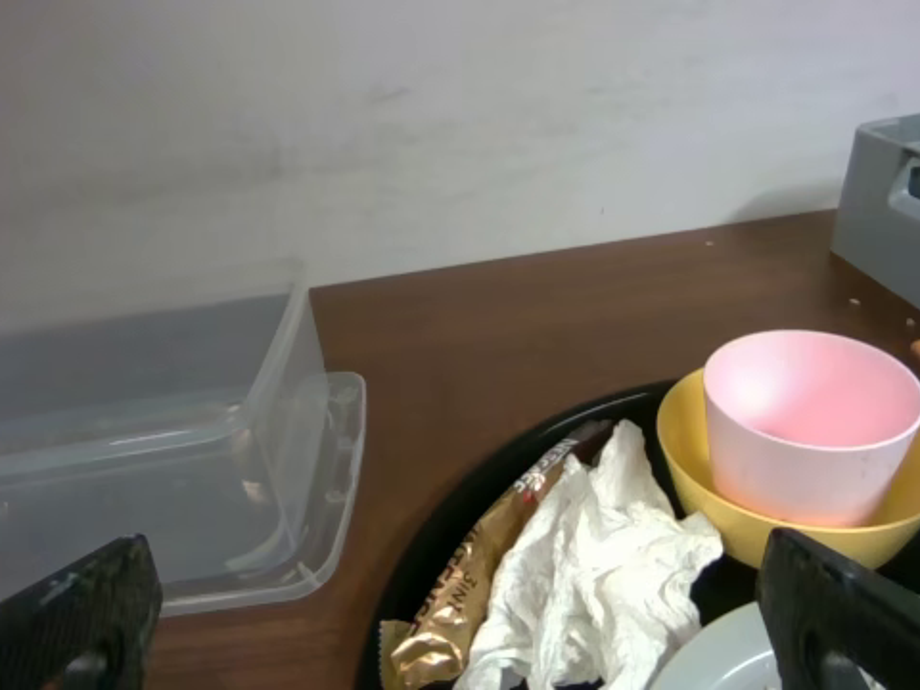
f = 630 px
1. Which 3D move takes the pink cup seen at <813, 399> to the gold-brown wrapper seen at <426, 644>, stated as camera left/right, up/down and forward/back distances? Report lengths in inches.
Left: 6.5 inches; down: 3.6 inches; back: 1.2 inches
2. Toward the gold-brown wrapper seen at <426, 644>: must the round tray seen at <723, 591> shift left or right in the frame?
Left
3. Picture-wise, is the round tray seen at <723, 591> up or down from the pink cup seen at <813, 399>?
Down
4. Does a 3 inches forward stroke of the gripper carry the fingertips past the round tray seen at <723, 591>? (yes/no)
No
